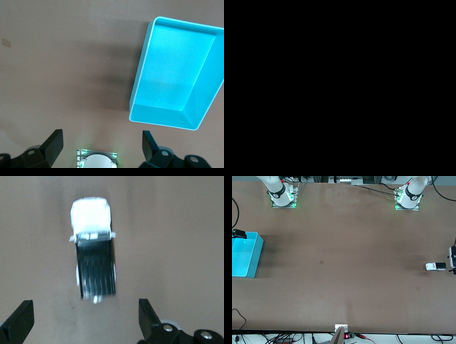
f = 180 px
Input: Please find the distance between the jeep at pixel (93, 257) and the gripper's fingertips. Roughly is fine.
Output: 7 centimeters.
